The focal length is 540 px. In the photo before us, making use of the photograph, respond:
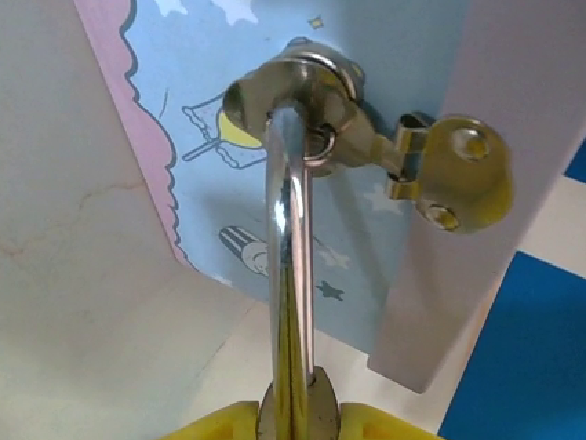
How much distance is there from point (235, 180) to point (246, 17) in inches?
1.47

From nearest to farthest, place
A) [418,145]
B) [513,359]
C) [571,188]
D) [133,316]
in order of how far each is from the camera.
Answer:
[418,145] < [133,316] < [513,359] < [571,188]

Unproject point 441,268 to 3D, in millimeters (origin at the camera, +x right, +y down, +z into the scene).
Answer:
(25, 8, 92)

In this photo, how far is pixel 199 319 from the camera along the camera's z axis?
181mm

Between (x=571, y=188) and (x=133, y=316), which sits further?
(x=571, y=188)

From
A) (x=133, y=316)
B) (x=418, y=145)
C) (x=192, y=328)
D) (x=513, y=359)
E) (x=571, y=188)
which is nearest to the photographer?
(x=418, y=145)

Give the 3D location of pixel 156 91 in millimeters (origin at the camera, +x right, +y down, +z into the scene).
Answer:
(-23, -21, 90)

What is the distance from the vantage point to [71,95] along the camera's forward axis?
0.091m

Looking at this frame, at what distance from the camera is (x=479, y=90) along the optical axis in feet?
0.203

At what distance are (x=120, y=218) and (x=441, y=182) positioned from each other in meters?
0.073

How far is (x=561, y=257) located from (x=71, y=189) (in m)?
0.615

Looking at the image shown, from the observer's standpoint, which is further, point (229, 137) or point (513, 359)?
point (513, 359)

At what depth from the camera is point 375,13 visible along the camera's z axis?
0.061 m

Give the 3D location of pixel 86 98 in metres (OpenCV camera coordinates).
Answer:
(-0.036, -0.021, 0.094)

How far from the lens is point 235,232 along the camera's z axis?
0.386 ft

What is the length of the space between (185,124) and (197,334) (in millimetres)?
110

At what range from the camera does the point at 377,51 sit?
0.213 feet

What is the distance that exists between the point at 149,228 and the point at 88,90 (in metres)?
0.043

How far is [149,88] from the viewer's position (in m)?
0.091

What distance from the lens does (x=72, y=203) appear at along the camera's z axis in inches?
3.99

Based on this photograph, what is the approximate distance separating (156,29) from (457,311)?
0.232 ft

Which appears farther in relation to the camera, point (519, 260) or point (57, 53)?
point (519, 260)

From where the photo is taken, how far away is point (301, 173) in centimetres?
6.9
